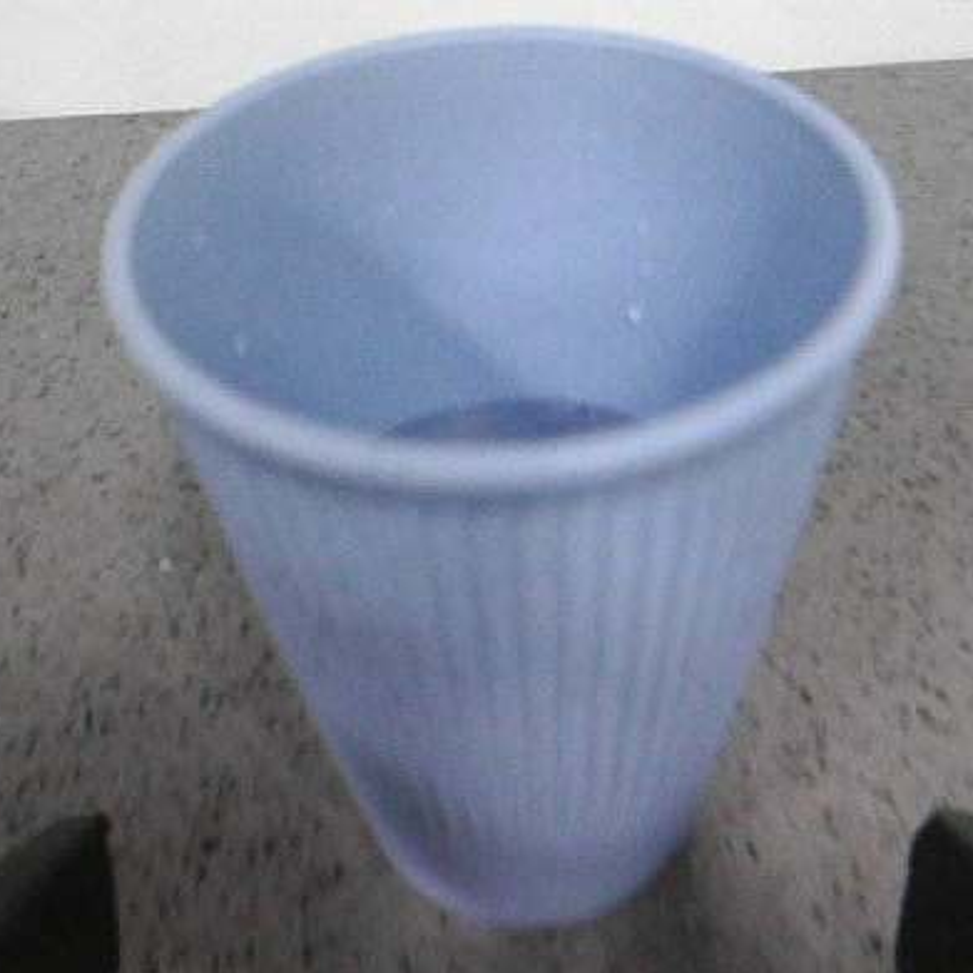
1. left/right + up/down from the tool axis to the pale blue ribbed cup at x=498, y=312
0.5 centimetres to the left, 4.3 centimetres up.
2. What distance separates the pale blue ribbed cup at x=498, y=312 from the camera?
17.6 centimetres.
